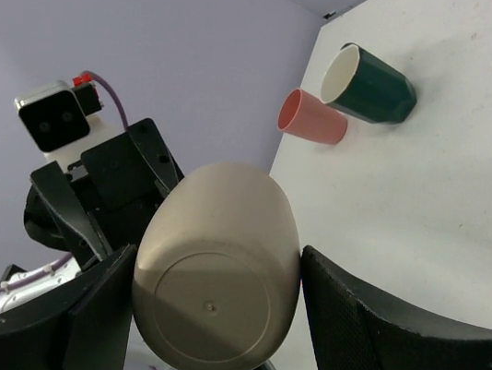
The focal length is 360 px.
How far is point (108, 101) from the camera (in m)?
0.814
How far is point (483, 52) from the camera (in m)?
0.415
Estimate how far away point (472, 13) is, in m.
0.448
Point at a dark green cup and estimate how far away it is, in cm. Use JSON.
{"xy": [360, 85], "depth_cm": 45.5}
